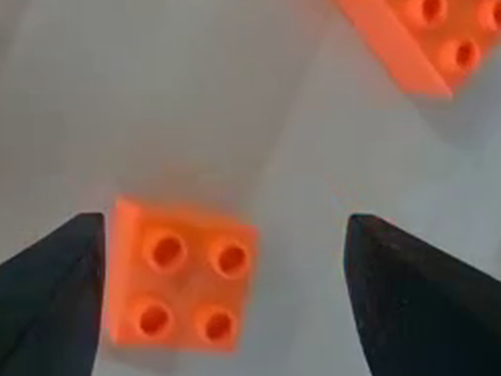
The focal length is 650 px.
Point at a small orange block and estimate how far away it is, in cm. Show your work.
Location: (183, 249)
Endpoints: (165, 346), (188, 209)
Span in the image = sqrt((188 - 165)^2 + (346 - 209)^2) = 139 px
Actual span: about 3.5 cm
Depth = focal length * actual span / span in the image = 650 * 3.5 / 139 = 16.4 cm
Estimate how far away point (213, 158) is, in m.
0.18
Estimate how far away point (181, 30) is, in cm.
17.3
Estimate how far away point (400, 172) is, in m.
0.20
